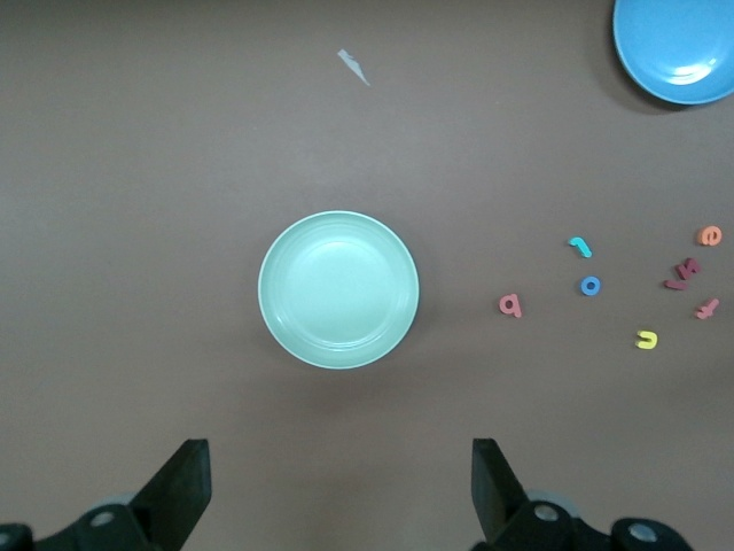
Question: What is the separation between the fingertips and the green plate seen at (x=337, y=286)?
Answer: 41.0 centimeters away.

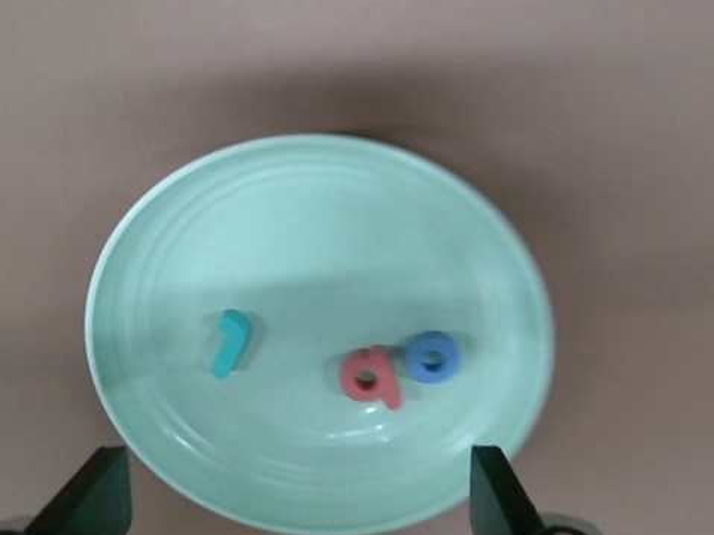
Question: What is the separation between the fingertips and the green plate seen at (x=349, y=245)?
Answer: 10.7 centimeters away.

